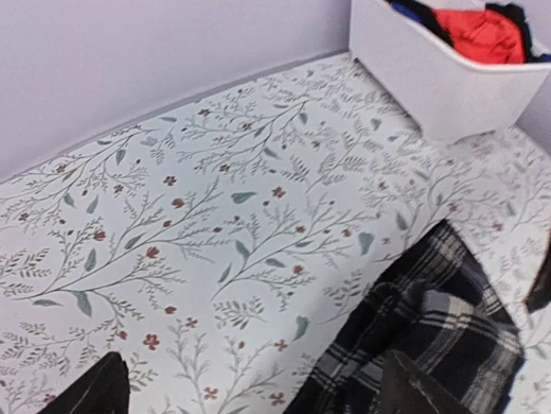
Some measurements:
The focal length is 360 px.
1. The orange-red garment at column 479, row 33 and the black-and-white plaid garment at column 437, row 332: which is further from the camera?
the orange-red garment
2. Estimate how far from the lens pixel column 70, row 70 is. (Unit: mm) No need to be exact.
419 millimetres
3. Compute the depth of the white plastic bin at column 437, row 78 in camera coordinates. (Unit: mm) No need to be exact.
446 millimetres
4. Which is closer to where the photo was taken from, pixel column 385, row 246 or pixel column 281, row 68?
pixel column 385, row 246
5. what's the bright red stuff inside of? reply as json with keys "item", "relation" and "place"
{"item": "red cloth", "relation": "in", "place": "white bin"}
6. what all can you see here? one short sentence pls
there's a floral-patterned cloth, a dark checked piece of fabric, a white bin with red and dark cloth in it, and parts of a dark gripper at the edges.
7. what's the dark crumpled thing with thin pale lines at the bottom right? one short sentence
it's a piece of dark checked fabric, probably a garment.
